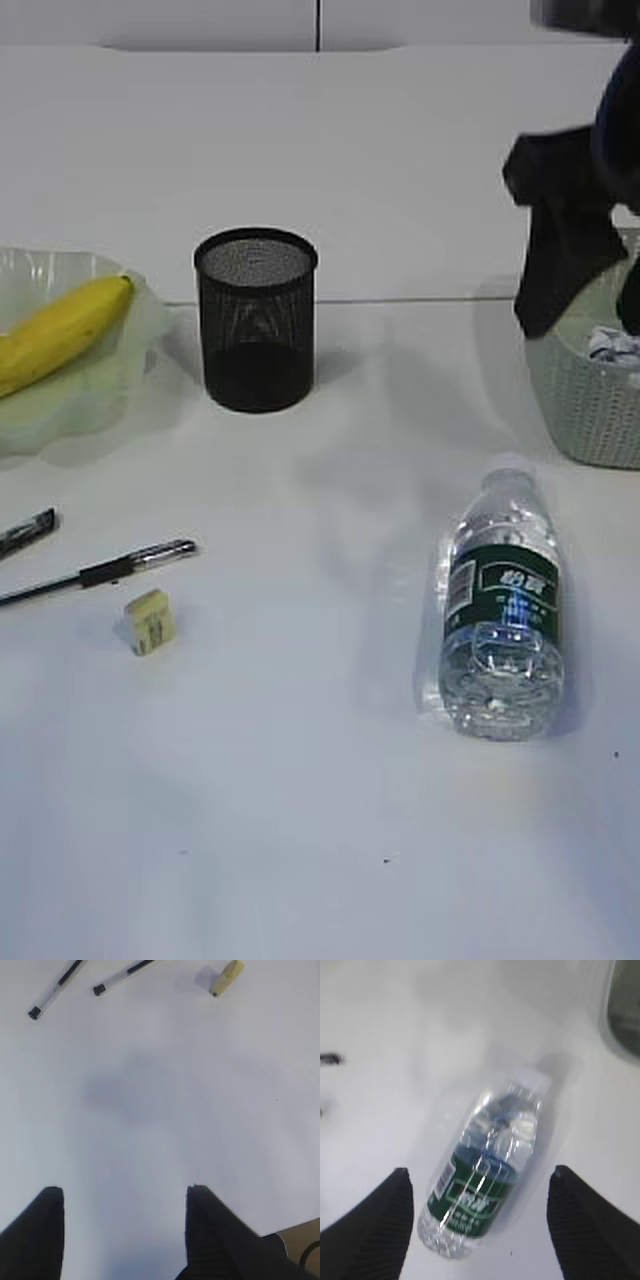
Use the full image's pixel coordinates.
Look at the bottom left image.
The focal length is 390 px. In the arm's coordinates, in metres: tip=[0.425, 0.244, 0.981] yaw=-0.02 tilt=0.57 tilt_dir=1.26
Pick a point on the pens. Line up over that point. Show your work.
Pens: at (141, 966)
Spot straight below the gripper: (75, 1192)
Gap right in the picture ≈ 0.055 m
Gap up in the picture ≈ 0.209 m
Picture right, in the arm's axes = (cos(yaw), sin(yaw)) = (cos(-0.02), sin(-0.02)) = (1.000, -0.020)
Picture up, in the arm's axes = (-sin(yaw), cos(yaw)) = (0.020, 1.000)
Move = gap right * picture right + gap up * picture up = 0.055 * (1.000, -0.020) + 0.209 * (0.020, 1.000) = (0.059, 0.208) m
New position = tip + move = (0.425, 0.244) + (0.059, 0.208) = (0.484, 0.452) m
Distance to move = sqrt(0.059^2 + 0.208^2) = 0.216 m
Already lined up (within 0.02 m)? 0.216 >= 0.02, so no
